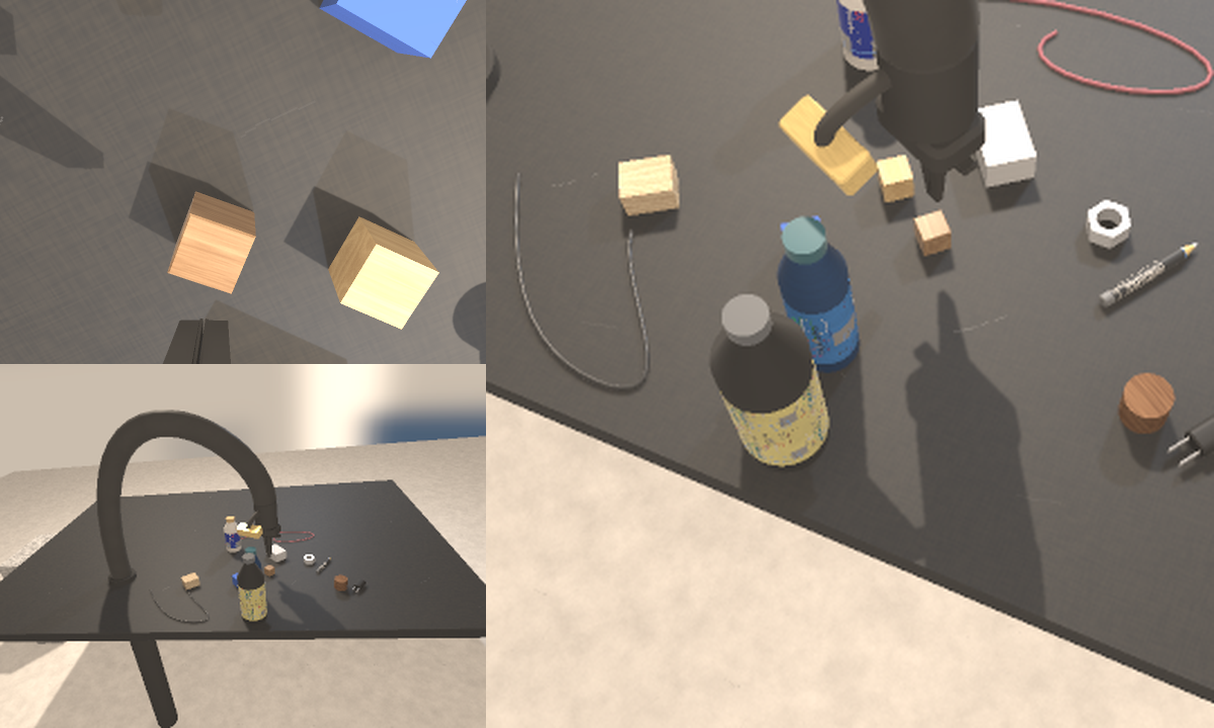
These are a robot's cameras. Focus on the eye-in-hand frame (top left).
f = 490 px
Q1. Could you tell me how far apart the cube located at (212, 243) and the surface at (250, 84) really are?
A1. They're about 0.058 meters apart.

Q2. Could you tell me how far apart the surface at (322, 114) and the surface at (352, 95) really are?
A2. They're about 0.013 meters apart.

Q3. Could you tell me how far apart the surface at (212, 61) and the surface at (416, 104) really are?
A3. They're about 0.075 meters apart.

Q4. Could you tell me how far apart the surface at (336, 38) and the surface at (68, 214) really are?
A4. They're about 0.120 meters apart.

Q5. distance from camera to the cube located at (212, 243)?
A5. About 0.166 meters from the camera.

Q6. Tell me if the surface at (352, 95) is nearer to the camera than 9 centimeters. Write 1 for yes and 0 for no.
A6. 0

